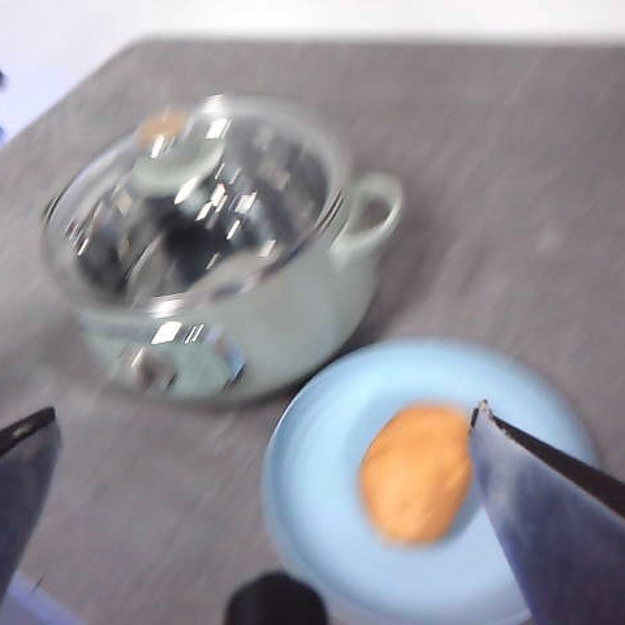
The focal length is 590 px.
> how far ahead along the gripper direction is the potato near (x=416, y=473)
A. 16.5 cm
B. 23.8 cm
A
> Before grasping the steamer near (x=232, y=249), should you move the gripper right?
A. No
B. Yes
A
> Which way, and how far, should the hand shift sideways to be centered on the plate near (x=322, y=522)?
A. left: 3.7 cm
B. right: 3.7 cm
B
